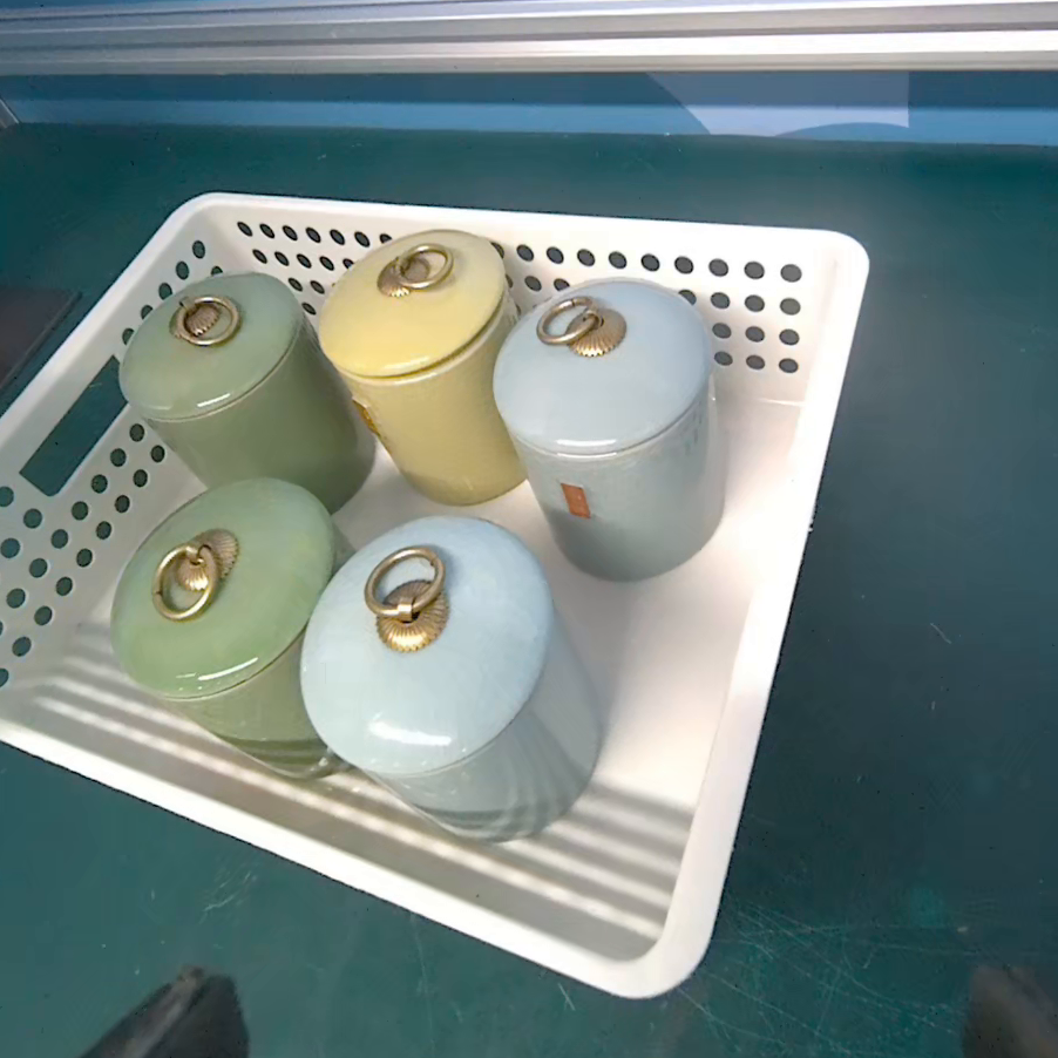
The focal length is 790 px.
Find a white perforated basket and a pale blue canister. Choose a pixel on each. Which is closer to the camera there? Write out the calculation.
White perforated basket: pixel (601, 896), depth ≈ 27.9 cm
Pale blue canister: pixel (443, 682), depth ≈ 22.6 cm
Depths: 22.6 < 27.9
Answer: pale blue canister
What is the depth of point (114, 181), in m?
0.612
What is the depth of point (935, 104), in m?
0.439
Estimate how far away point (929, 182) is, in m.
0.435
